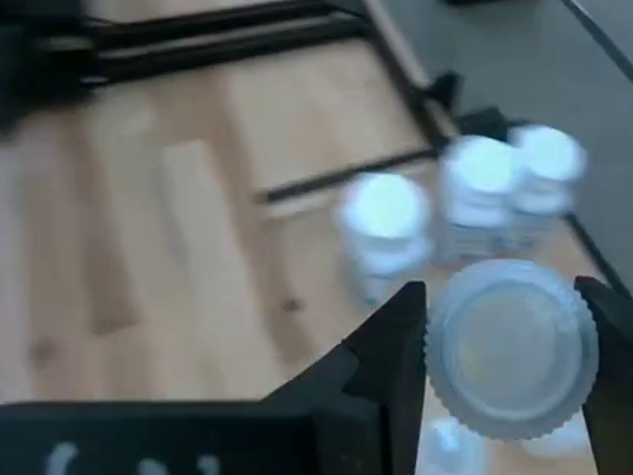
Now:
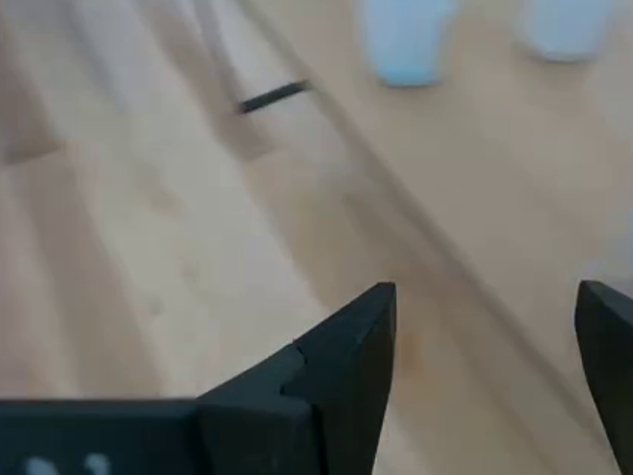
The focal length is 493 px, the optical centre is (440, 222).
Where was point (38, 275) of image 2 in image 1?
hidden
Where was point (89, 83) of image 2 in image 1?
[168, 255]
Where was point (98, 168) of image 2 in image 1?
[168, 352]
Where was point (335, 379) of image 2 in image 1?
on the gripper
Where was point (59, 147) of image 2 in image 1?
[139, 321]
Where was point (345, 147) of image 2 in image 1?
hidden
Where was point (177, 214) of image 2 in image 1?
hidden
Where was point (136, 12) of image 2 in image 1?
[214, 176]
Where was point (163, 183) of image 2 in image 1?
[218, 378]
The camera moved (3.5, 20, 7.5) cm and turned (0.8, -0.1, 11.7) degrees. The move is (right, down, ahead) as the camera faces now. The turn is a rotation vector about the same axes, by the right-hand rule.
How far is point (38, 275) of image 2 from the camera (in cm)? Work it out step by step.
Match in image 1: hidden, so can't triangulate
Estimated depth ≈ 29.4 cm
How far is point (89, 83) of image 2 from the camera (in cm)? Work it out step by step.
Match in image 1: (168, 255)
Lens distortion: small
Corrected for the turn = (168, 255) rotated by (-0.8, 0.1, -11.7) degrees = (182, 316)
Parallax in y = 316 − 83 = 233 px
Pixels from centre = 316 − 222 = 94 px
Depth = (focal length × move down − pixels from centre × move ahead) / parallax = (493 × 20 − 94 × 7.5) / 233 = (9860 − 705) / 233 = 9155 / 233 = 39.3 cm
